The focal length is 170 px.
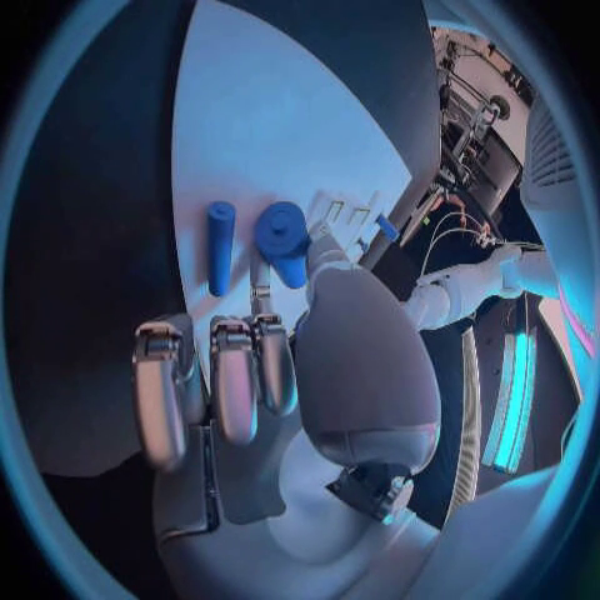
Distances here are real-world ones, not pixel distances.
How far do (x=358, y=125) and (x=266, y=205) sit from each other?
0.087 m

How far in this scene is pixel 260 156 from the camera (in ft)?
0.249

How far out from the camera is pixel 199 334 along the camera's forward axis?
141 millimetres

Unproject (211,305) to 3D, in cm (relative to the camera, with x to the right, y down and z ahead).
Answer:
(-6.9, 0.4, 12.9)

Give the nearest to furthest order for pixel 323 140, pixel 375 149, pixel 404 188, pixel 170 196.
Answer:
1. pixel 170 196
2. pixel 323 140
3. pixel 375 149
4. pixel 404 188

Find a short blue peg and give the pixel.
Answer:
(284, 233)

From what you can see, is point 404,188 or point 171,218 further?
point 404,188

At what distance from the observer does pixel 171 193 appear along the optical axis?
6.2cm

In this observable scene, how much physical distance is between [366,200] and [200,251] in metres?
0.191

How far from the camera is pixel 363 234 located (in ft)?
0.821

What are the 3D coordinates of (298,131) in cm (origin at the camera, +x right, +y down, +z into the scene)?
(0.1, -7.6, 7.7)

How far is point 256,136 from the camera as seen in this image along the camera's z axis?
2.64 inches

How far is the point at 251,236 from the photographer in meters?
0.111

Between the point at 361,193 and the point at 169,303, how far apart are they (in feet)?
0.666

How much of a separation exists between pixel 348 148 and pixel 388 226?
0.533ft

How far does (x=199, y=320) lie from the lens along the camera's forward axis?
0.130 metres

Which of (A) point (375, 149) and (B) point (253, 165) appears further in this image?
(A) point (375, 149)

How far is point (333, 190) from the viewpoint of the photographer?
13.2 cm
